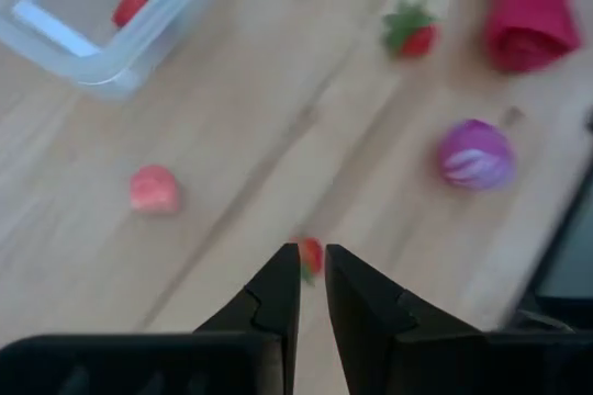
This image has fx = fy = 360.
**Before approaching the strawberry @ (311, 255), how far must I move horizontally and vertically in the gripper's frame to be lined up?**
right 8 millimeters / down 57 millimeters

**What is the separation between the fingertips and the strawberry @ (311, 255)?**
123 millimeters

